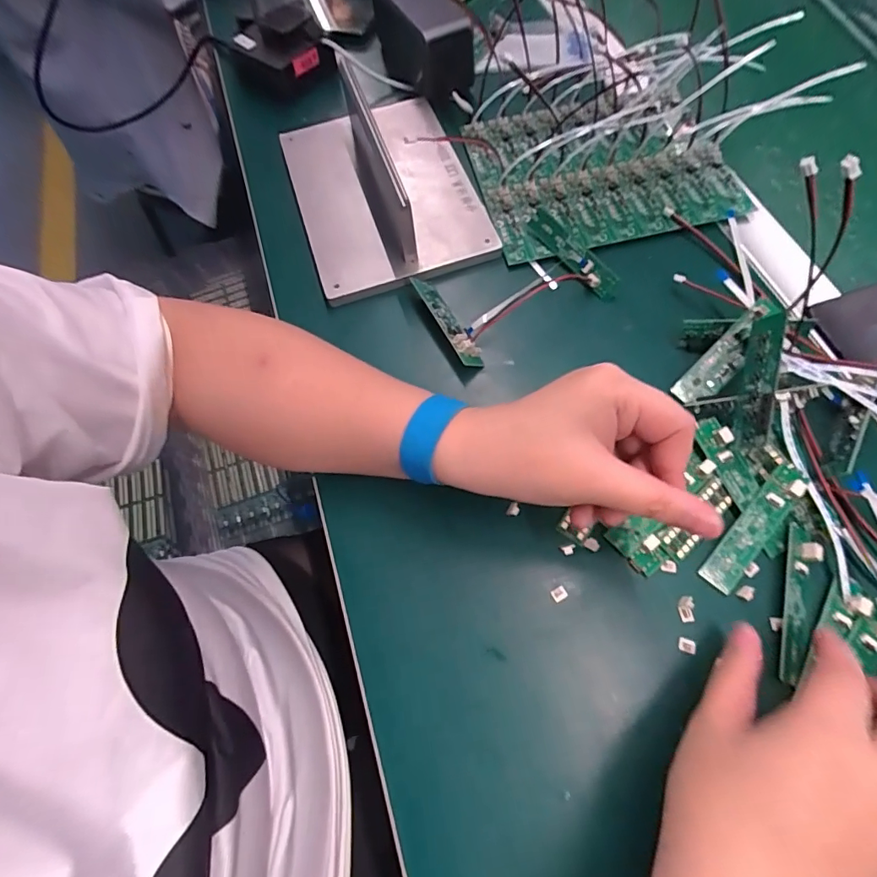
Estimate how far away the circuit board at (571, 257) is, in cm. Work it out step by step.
Endpoints: (532, 215), (612, 294)
True size ≈ 8.3 cm
Size in the image = √((612 - 532)² + (294 - 215)²) = 112 px
Focal length ≈ 480 px
Distance from the camera = focal length × true size / size in the image = 480 × 8.3 / 112 = 35.6 cm
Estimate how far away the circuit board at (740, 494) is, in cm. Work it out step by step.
Endpoints: (702, 419), (783, 549)
True size ≈ 8.8 cm
Size in the image = √((783 - 702)² + (549 - 419)²) = 153 px
Distance from the camera = focal length × true size / size in the image = 480 × 8.8 / 153 = 27.6 cm
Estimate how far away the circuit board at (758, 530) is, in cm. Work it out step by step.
Endpoints: (799, 473), (713, 587)
True size ≈ 8.0 cm
Size in the image = √((799 - 713)² + (587 - 473)²) = 143 px
Distance from the camera = focal length × true size / size in the image = 480 × 8.0 / 143 = 26.9 cm
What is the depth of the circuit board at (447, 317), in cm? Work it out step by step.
Endpoints: (415, 277), (478, 368)
True size ≈ 7.8 cm
Size in the image = √((478 - 415)² + (368 - 277)²) = 111 px
Distance from the camera = focal length × true size / size in the image = 480 × 7.8 / 111 = 33.7 cm
